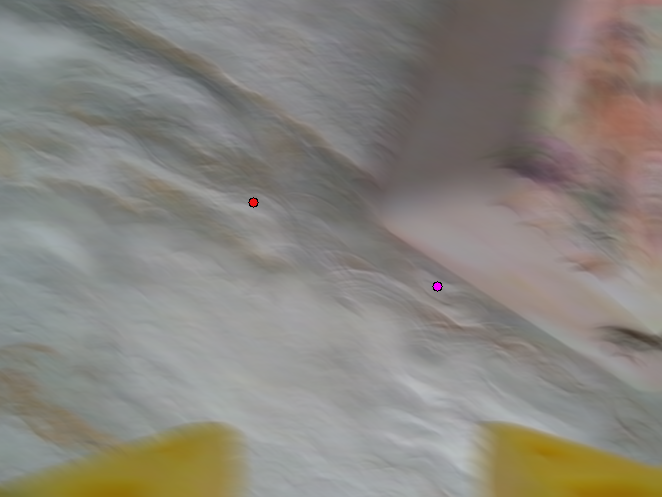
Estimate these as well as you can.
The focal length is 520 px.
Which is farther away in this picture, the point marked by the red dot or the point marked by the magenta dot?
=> the point marked by the magenta dot
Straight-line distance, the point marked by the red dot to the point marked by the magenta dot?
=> about 96 mm
